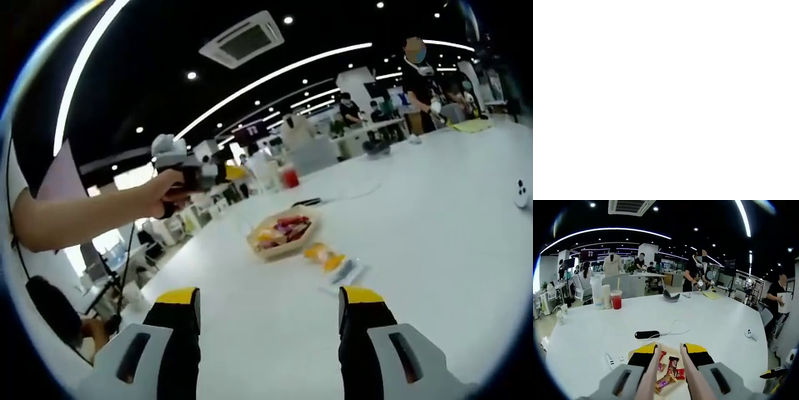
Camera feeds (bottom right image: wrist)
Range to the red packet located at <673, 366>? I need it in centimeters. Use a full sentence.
The estimated depth of the red packet located at <673, 366> from the camera is 24.2 centimeters.
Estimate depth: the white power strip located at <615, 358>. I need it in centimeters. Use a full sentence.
Measured from the camera, the white power strip located at <615, 358> is 23.5 centimeters away.
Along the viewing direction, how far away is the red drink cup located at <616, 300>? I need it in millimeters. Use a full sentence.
The camera is separated from the red drink cup located at <616, 300> by 532 millimeters.
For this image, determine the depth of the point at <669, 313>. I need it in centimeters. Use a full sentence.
The range from the camera to the point at <669, 313> is 62.4 centimeters.
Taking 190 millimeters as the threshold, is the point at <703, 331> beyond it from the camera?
Yes
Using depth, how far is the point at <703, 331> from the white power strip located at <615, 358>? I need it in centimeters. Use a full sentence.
The segment joining the point at <703, 331> and the white power strip located at <615, 358> has a length of 46.4 centimeters.
